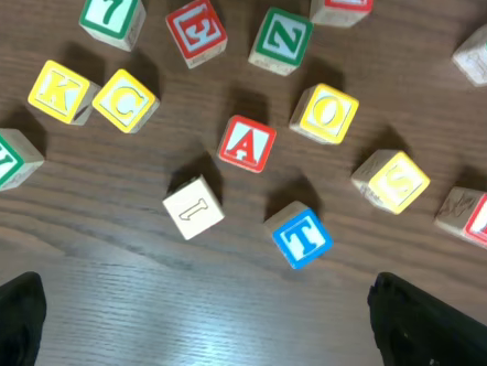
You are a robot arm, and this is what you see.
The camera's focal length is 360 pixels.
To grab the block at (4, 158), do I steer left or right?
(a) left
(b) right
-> (a) left
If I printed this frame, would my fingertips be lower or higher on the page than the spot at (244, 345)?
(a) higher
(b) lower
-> (a) higher
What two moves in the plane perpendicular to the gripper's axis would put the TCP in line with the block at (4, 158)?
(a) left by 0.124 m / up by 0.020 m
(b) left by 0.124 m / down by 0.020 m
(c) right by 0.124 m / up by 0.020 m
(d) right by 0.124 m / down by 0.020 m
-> (b) left by 0.124 m / down by 0.020 m
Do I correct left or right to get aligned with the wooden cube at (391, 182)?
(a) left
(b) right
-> (b) right
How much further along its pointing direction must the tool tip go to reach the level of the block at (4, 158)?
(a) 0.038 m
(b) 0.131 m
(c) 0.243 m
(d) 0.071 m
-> (b) 0.131 m
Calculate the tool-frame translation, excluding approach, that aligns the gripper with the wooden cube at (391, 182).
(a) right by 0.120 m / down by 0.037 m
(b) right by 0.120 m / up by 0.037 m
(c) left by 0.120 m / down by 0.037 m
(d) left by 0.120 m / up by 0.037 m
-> (a) right by 0.120 m / down by 0.037 m
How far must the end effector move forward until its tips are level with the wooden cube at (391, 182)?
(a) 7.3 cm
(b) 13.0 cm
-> (b) 13.0 cm
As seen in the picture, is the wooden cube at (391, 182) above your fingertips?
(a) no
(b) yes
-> (b) yes
